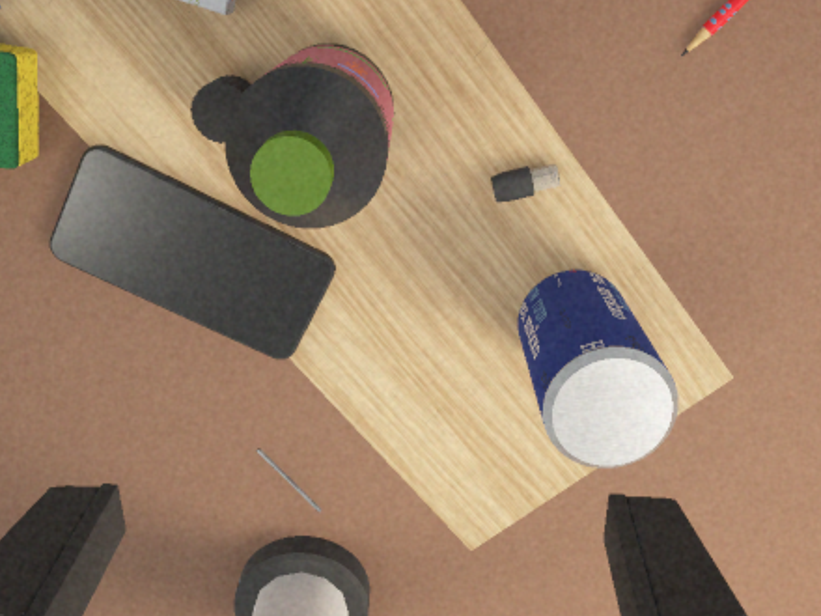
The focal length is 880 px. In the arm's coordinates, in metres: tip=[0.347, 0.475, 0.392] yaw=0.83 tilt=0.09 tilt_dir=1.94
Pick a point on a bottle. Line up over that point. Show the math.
Bottle: at (314, 137)
Where the gripper would land: (404, 91)
Gap right in the image: about -0.032 m
Gap up in the image: about 0.003 m
Image right, in the arm's axes = (cos(yaw), sin(yaw)) = (cos(0.83), sin(0.83)) = (0.675, 0.738)
Image up, in the arm's axes = (-sin(yaw), cos(yaw)) = (-0.738, 0.675)
Move = gap right * image right + gap up * image up = -0.032 * (0.675, 0.738) + 0.003 * (-0.738, 0.675) = (-0.024, -0.022) m
Target = tip + move = (0.347, 0.475) + (-0.024, -0.022) = (0.323, 0.453) m
Length of the move = sqrt((-0.024)^2 + (-0.022)^2) = 0.033 m
Lined up to begin with (within 0.02 m)? 0.033 >= 0.02, so no
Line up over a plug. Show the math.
Plug: at (523, 182)
Where the gripper would land: (404, 91)
Gap right in the image: about 0.065 m
Gap up in the image: about -0.046 m
Image right, in the arm's axes = (cos(yaw), sin(yaw)) = (cos(0.83), sin(0.83)) = (0.675, 0.738)
Image up, in the arm's axes = (-sin(yaw), cos(yaw)) = (-0.738, 0.675)
Move = gap right * image right + gap up * image up = 0.065 * (0.675, 0.738) + (-0.046) * (-0.738, 0.675) = (0.078, 0.017) m
Target = tip + move = (0.347, 0.475) + (0.078, 0.017) = (0.425, 0.492) m
Length of the move = sqrt(0.078^2 + 0.017^2) = 0.080 m
Lined up to begin with (within 0.02 m)? 0.080 >= 0.02, so no
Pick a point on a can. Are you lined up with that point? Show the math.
Can: at (594, 372)
Where the gripper would land: (404, 91)
Gap right in the image: about 0.091 m
Gap up in the image: about -0.111 m
Image right, in the arm's axes = (cos(yaw), sin(yaw)) = (cos(0.83), sin(0.83)) = (0.675, 0.738)
Image up, in the arm's axes = (-sin(yaw), cos(yaw)) = (-0.738, 0.675)
Move = gap right * image right + gap up * image up = 0.091 * (0.675, 0.738) + (-0.111) * (-0.738, 0.675) = (0.143, -0.008) m
Target = tip + move = (0.347, 0.475) + (0.143, -0.008) = (0.490, 0.467) m
Length of the move = sqrt(0.143^2 + (-0.008)^2) = 0.143 m
Lined up (within 0.02 m)? 0.143 >= 0.02, so no
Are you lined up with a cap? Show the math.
Cap: at (217, 105)
Where the gripper would land: (404, 91)
Gap right in the image: about -0.095 m
Gap up in the image: about -0.004 m
Image right, in the arm's axes = (cos(yaw), sin(yaw)) = (cos(0.83), sin(0.83)) = (0.675, 0.738)
Image up, in the arm's axes = (-sin(yaw), cos(yaw)) = (-0.738, 0.675)
Move = gap right * image right + gap up * image up = -0.095 * (0.675, 0.738) + (-0.004) * (-0.738, 0.675) = (-0.061, -0.073) m
Target = tip + move = (0.347, 0.475) + (-0.061, -0.073) = (0.286, 0.402) m
Length of the move = sqrt((-0.061)^2 + (-0.073)^2) = 0.095 m
Lined up (within 0.02 m)? 0.095 >= 0.02, so no
